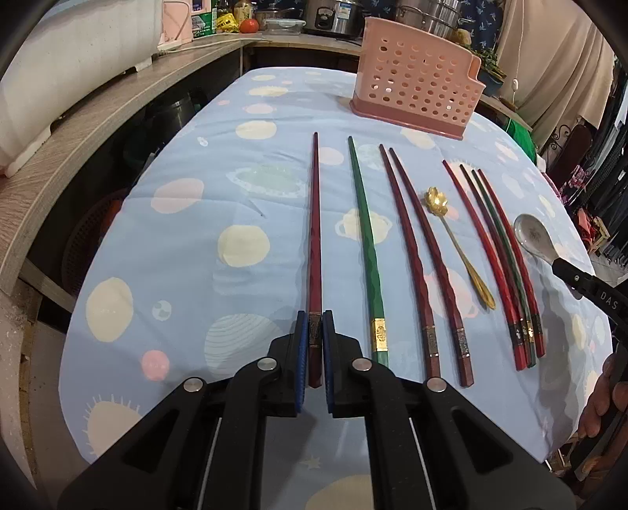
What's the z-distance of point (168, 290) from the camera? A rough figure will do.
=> Its depth is about 13 centimeters.
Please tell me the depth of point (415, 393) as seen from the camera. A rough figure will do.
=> 6 centimeters, roughly.
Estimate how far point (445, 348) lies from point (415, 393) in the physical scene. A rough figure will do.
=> My estimate is 9 centimeters.
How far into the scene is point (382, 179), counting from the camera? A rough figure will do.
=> It's about 21 centimeters away.
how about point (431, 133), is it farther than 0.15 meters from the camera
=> Yes
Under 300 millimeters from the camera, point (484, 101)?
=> No
